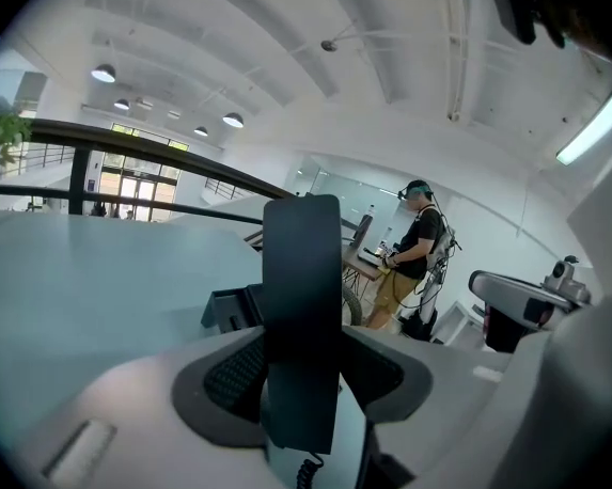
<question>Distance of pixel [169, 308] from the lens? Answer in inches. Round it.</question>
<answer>8</answer>
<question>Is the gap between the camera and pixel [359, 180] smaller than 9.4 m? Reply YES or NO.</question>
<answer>YES</answer>
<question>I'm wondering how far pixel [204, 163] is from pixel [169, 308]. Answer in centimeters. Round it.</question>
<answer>60</answer>
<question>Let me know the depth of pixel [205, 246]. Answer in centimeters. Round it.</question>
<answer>46</answer>
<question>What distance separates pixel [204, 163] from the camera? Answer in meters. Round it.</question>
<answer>0.56</answer>
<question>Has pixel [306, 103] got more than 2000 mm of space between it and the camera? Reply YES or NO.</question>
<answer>YES</answer>
